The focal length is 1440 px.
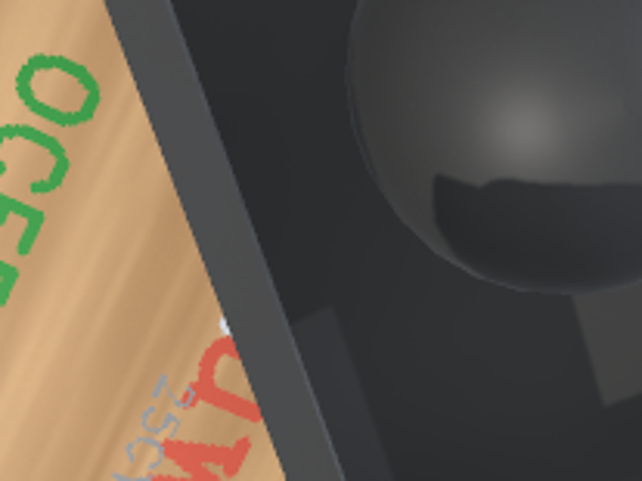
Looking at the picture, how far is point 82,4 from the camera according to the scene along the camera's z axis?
0.245m

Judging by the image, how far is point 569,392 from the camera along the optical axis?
0.266m

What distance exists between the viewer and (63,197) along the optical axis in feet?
0.824

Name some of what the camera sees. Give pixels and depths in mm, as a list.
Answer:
- ball [569, 69]: 186 mm

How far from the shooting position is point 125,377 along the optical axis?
259mm

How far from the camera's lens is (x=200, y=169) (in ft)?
0.607

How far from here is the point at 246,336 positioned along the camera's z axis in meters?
0.190
